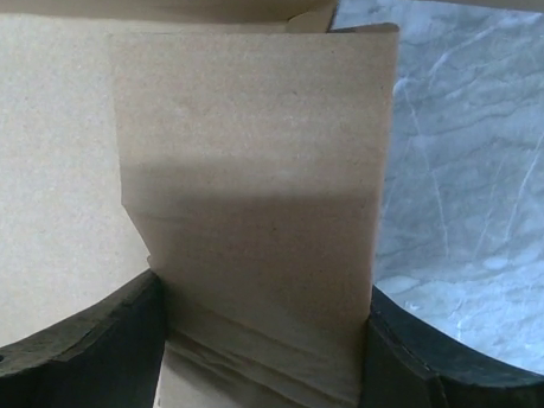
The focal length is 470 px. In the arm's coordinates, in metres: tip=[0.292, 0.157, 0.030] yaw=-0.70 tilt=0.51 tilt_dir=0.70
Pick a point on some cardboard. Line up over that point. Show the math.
Cardboard: pixel (254, 134)
Going straight down, the gripper lands at: (253, 279)
Offset right in the image ≈ -0.001 m
Offset up in the image ≈ 0.052 m
Image right, in the arm's axes = (cos(yaw), sin(yaw)) = (cos(-0.70), sin(-0.70)) = (0.765, -0.644)
Image up, in the arm's axes = (-sin(yaw), cos(yaw)) = (0.644, 0.765)
Move = offset right · image right + offset up · image up = -0.001 · (0.765, -0.644) + 0.052 · (0.644, 0.765) = (0.033, 0.040) m
New position = tip + move = (0.292, 0.157) + (0.033, 0.040) = (0.325, 0.197) m
Length of the move = √(0.033² + 0.040²) = 0.052 m
Lined up already (within 0.02 m)? 0.052 ≥ 0.02, so no
